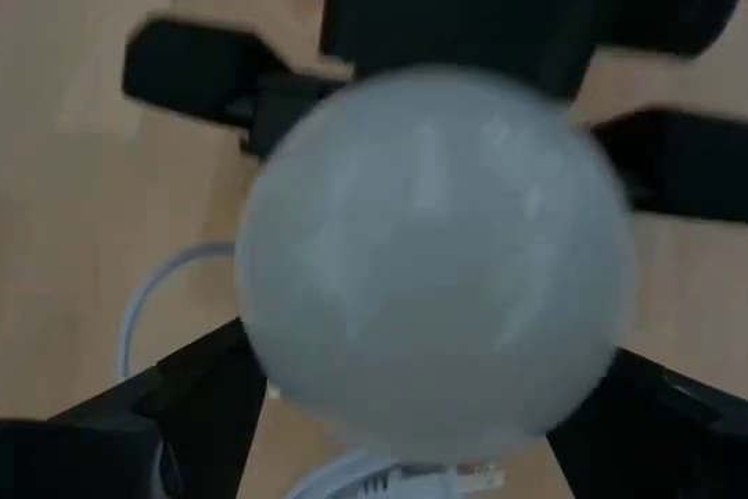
> Report fingertip-to-white frosted globe range.
A. 3 centimeters
B. 5 centimeters
C. 1 centimeter
B. 5 centimeters
